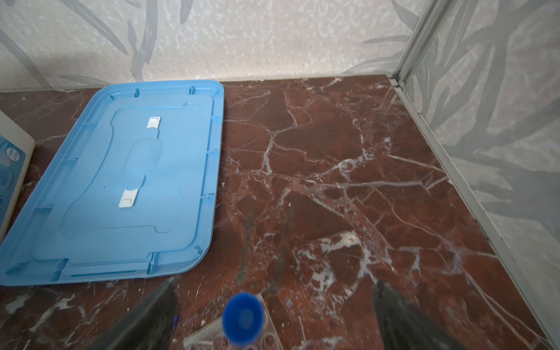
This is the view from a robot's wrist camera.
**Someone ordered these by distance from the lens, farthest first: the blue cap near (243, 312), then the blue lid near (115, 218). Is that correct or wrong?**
wrong

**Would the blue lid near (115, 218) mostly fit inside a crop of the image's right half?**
no

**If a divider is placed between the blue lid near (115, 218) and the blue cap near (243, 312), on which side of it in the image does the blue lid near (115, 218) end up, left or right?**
left

